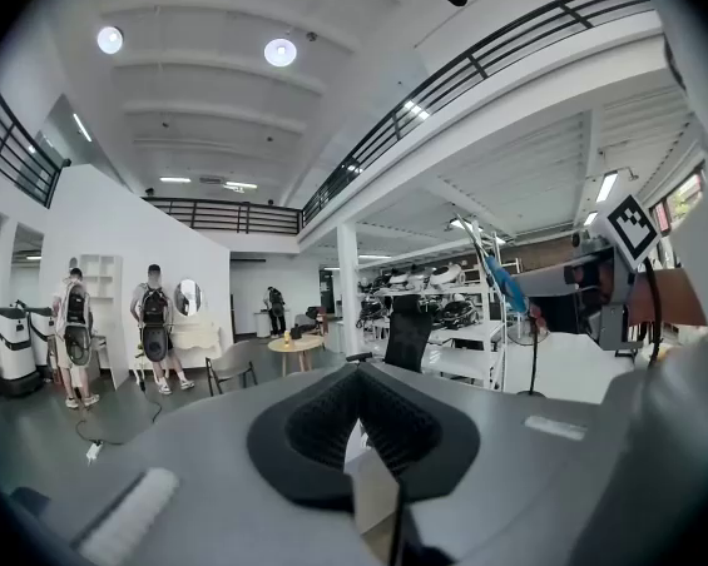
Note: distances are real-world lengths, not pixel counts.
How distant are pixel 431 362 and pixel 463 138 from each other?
2.276m

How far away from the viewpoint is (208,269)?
2.705 metres

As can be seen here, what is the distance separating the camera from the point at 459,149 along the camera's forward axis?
1.299 metres

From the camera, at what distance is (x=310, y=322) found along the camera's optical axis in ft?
12.875

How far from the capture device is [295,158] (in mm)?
5568

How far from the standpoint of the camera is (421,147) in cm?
161.3

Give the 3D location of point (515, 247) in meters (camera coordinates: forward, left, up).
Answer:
(5.135, -5.481, 1.146)

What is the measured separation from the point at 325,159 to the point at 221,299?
550.3 centimetres

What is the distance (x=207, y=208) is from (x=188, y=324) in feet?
10.104

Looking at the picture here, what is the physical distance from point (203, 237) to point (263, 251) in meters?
1.913

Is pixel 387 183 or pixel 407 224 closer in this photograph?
pixel 387 183

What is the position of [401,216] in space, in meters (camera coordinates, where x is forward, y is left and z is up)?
(3.652, -0.974, 1.373)

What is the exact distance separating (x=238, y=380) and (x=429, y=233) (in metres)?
5.330

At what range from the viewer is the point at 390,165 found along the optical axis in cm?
195.8

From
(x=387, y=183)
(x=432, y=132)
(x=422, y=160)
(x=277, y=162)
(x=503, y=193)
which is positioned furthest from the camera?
(x=277, y=162)

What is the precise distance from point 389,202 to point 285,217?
3.712 metres

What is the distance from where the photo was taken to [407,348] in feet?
4.781

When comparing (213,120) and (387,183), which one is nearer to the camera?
(387,183)

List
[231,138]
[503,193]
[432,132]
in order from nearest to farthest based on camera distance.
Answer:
[432,132]
[503,193]
[231,138]

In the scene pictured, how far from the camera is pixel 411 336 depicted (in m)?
1.454

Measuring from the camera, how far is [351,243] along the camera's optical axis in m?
3.109

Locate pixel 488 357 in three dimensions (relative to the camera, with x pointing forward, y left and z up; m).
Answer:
(1.348, -1.125, -0.649)

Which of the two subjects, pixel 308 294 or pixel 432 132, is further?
pixel 308 294
